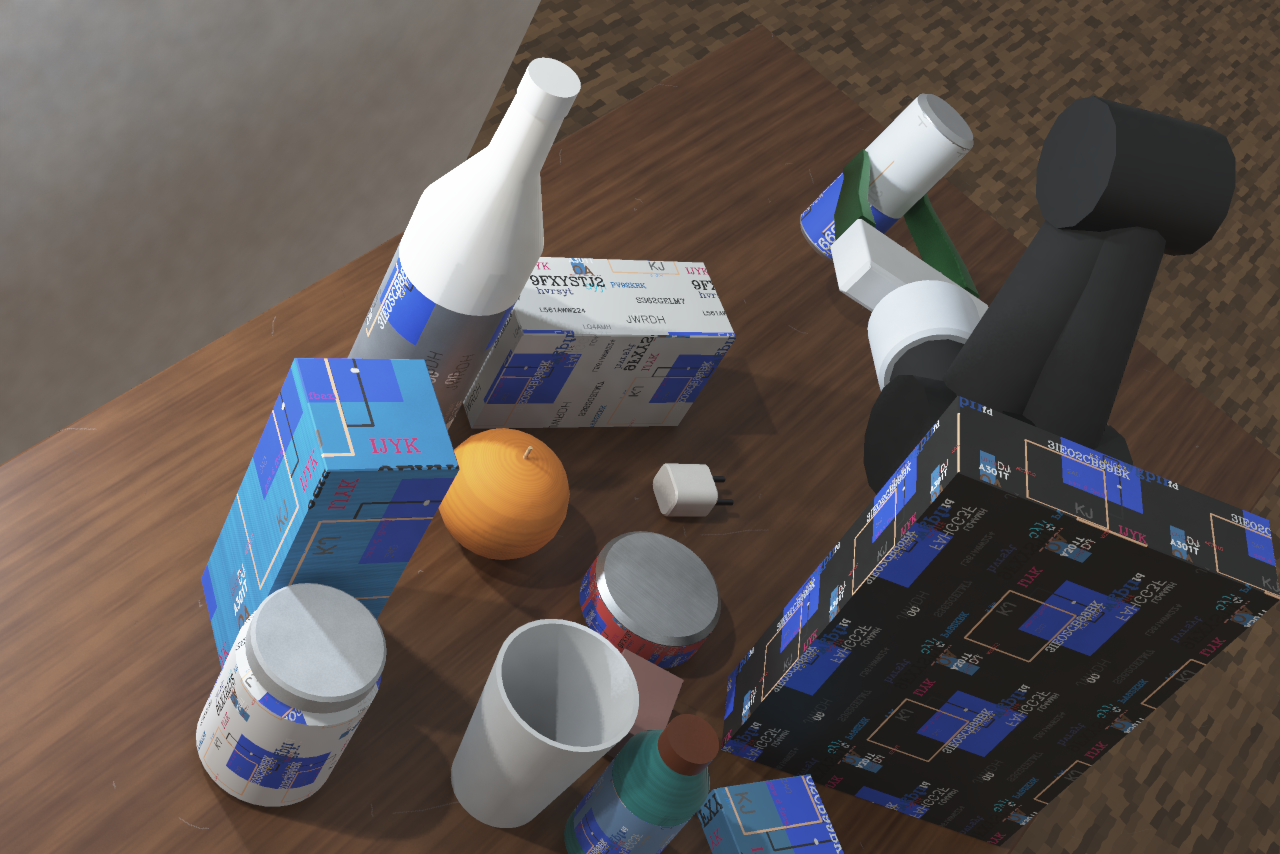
Measured point to point, the cup at pixel [557, 703] and the box at pixel [333, 489] are 21.7 cm apart.
From where the picture was taken, the cup at pixel [557, 703] is about 108.9 cm away.
Going straight from the spot at pixel [1081, 233] to the can at pixel [897, 168] covers 27.7 cm.
The depth at the box at pixel [333, 489] is 94.6 cm.
